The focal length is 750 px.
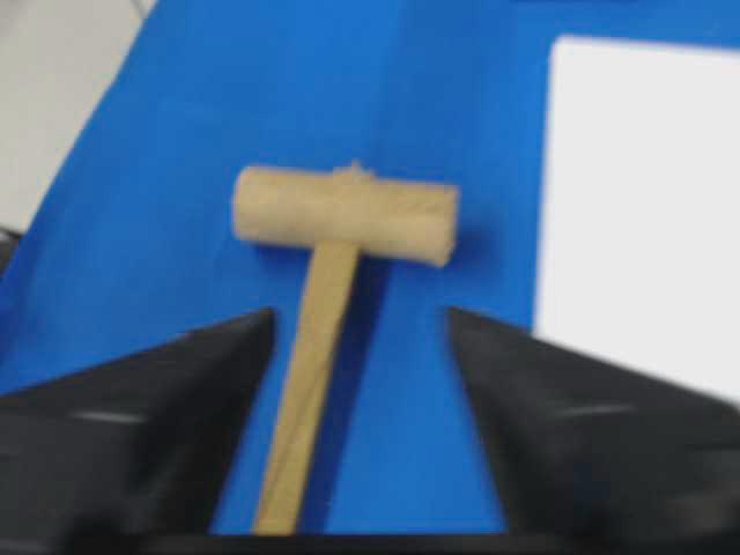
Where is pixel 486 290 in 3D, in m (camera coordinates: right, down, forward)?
(0.062, 0.001, 0.388)

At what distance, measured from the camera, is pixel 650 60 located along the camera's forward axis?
1.552 ft

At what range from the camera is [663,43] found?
48.4 cm

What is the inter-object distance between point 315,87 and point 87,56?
0.626 ft

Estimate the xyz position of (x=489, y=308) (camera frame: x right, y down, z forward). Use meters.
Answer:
(0.063, 0.010, 0.382)

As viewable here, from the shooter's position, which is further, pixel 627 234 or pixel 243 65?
pixel 243 65

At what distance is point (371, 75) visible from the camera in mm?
495

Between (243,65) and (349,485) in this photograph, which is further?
(243,65)

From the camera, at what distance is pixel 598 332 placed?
36.9 cm

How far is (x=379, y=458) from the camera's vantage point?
0.35 meters

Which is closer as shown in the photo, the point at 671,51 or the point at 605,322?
the point at 605,322

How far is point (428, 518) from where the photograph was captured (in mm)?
328

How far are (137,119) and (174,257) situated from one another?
0.409 ft

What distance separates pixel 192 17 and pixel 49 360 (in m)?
0.29

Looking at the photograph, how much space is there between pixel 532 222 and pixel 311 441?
17.2cm

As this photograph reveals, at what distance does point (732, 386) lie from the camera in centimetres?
34.1

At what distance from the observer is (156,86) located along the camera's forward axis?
1.693 feet

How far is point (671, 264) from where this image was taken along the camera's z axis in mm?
386

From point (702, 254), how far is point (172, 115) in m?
0.34

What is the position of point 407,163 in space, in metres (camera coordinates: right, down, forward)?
(0.025, -0.074, 0.446)

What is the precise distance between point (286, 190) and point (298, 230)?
0.02 meters
